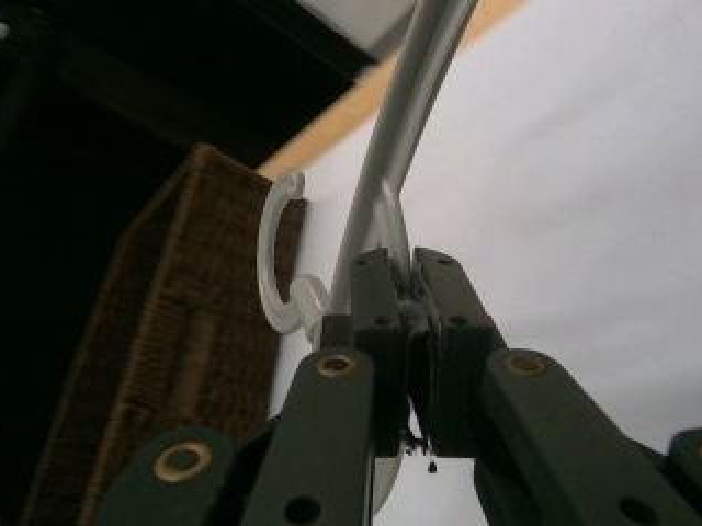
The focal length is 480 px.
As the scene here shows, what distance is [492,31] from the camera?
1.095ft

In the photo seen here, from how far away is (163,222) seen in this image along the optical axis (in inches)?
22.08

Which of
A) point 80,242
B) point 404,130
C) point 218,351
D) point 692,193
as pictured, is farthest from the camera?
point 80,242

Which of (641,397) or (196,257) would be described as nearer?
(641,397)

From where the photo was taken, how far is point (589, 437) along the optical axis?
0.181ft

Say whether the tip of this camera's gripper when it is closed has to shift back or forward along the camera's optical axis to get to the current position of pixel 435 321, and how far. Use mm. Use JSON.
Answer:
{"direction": "back", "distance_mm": 29}

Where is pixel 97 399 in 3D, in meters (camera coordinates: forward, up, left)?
(0.521, -0.149, 0.275)

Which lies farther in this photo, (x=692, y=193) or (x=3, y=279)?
(x=3, y=279)

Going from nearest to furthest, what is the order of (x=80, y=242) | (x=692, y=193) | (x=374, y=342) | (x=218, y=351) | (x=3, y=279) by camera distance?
(x=374, y=342)
(x=692, y=193)
(x=218, y=351)
(x=3, y=279)
(x=80, y=242)

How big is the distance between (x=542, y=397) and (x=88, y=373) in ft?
1.85

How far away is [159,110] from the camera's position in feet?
4.69

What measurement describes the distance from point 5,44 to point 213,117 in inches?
20.77

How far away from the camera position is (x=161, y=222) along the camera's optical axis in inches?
22.08

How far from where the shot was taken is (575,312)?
214 millimetres

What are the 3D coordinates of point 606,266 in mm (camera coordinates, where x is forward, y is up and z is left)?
(210, -1, -114)

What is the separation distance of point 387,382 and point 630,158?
0.20 m

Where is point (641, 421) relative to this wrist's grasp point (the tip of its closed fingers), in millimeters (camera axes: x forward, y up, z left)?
(65, -54, -99)

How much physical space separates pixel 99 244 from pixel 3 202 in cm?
23.6

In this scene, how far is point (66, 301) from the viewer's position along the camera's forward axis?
1.24 m

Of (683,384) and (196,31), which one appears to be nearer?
(683,384)

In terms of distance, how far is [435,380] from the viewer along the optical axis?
0.262 ft

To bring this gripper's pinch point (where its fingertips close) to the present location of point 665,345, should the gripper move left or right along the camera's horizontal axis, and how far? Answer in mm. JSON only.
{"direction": "right", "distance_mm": 110}

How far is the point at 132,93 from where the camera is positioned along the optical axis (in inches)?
54.49

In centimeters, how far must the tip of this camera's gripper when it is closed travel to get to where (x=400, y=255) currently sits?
1.4

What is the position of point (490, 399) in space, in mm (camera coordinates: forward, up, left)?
(69, -20, -20)

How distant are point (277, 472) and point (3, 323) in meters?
1.36

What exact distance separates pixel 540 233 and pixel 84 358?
1.625ft
